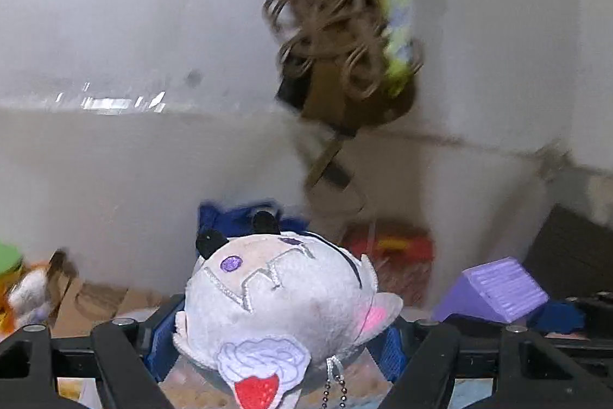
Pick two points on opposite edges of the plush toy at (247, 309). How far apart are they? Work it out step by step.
True span ~ 5.9 cm
Edge pixels: (188, 283), (354, 356)
Span in pixels = sqrt((354 - 188)**2 + (356 - 283)**2) = 181 px
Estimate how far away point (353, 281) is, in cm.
12.6
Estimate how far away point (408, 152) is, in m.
1.006
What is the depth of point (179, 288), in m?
0.994
